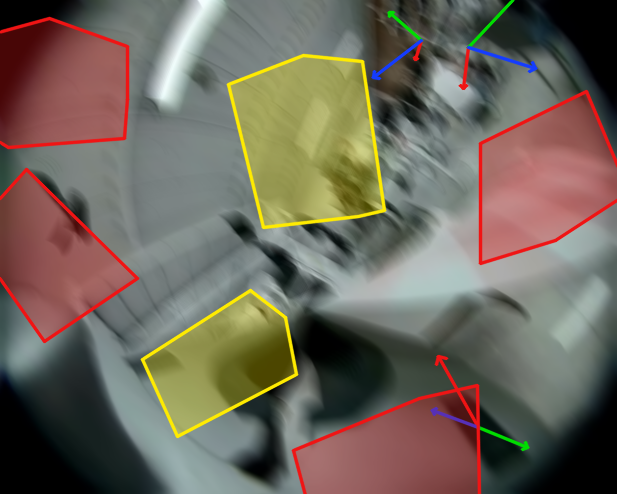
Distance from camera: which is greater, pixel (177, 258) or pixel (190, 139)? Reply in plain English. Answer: Pixel (190, 139) lies farther out.
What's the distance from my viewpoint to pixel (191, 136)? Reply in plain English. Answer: I'd estimate 46.3 inches.
